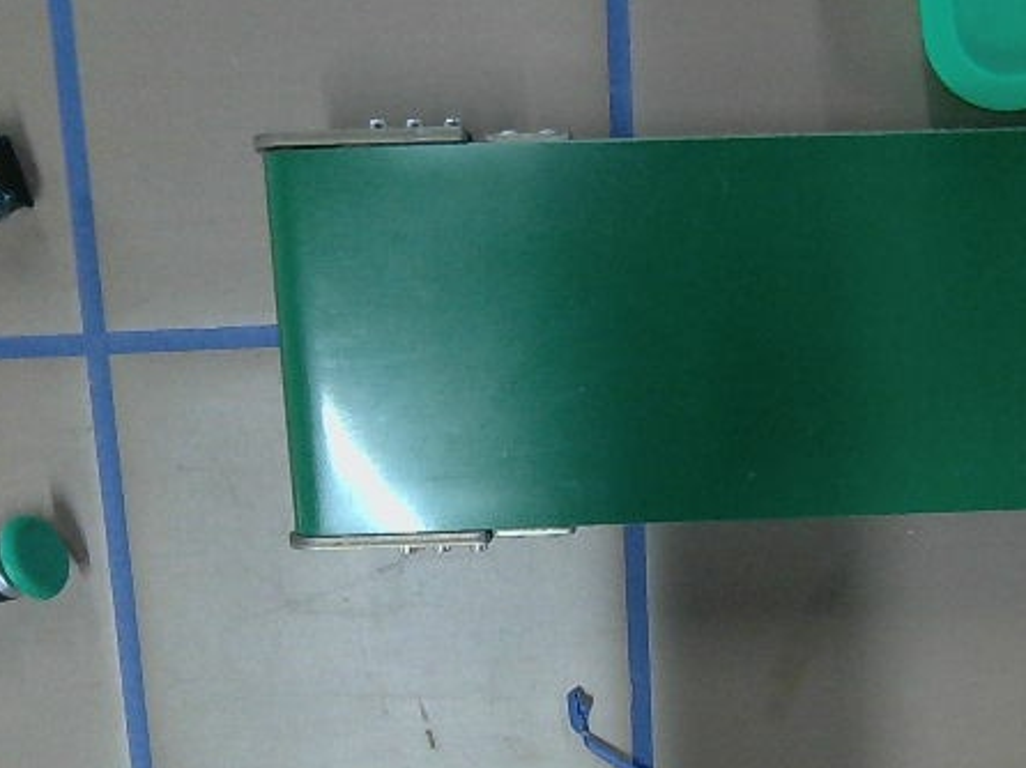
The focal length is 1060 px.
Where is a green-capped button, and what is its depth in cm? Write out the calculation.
Position in the image: (31, 550)
Opposite edges: (3, 527), (63, 587)
Apparent size = sqrt((63 - 3)^2 + (587 - 527)^2) = 85 px
Real size: about 3.6 cm
Distance = focal length * real size / apparent size = 1060 * 3.6 / 85 = 44.9 cm
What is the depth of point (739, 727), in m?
0.52
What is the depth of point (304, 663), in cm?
50.5
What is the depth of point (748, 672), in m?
0.51
